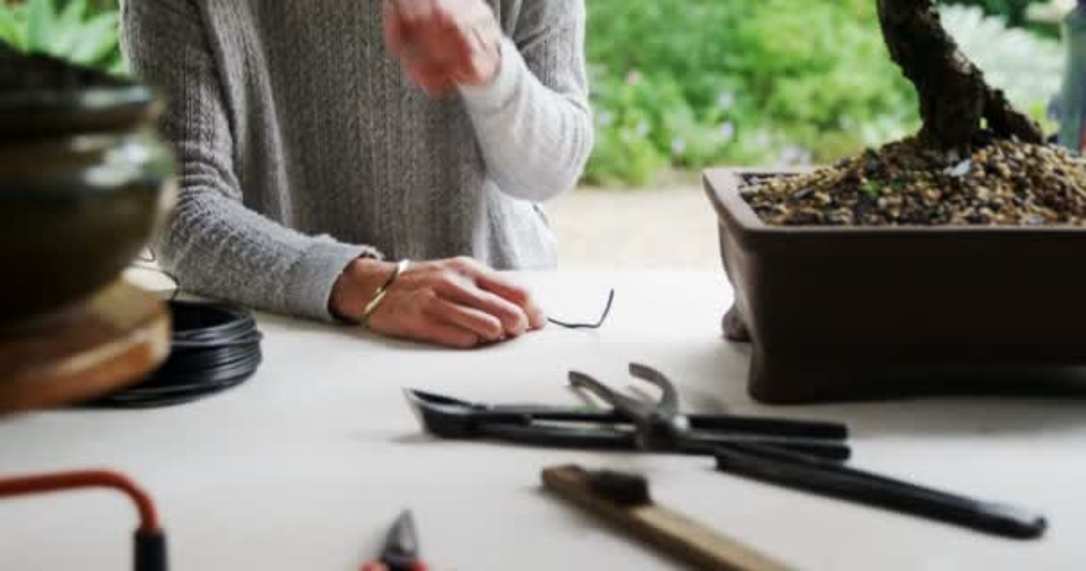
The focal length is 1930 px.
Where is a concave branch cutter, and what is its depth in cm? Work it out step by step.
Location: (624, 422)
Opposite edges: (417, 411), (845, 436)
Apparent span = √((845 - 417)² + (436 - 411)²) = 429 px
True span ≈ 21.3 cm
Depth = focal length · true span / apparent span = 1930 · 21.3 / 429 = 95.8 cm
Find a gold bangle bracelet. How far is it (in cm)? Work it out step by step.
Location: (383, 293)
Opposite edges: (361, 325), (406, 261)
Apparent span = √((406 - 361)² + (325 - 261)²) = 78 px
True span ≈ 4.7 cm
Depth = focal length · true span / apparent span = 1930 · 4.7 / 78 = 116.3 cm
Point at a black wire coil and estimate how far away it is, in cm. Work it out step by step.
Location: (197, 357)
Opposite edges: (91, 405), (254, 320)
Apparent span = √((254 - 91)² + (405 - 320)²) = 184 px
True span ≈ 9.8 cm
Depth = focal length · true span / apparent span = 1930 · 9.8 / 184 = 102.8 cm
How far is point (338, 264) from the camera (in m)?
1.201
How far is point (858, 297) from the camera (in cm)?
100.9
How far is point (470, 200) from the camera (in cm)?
148.3
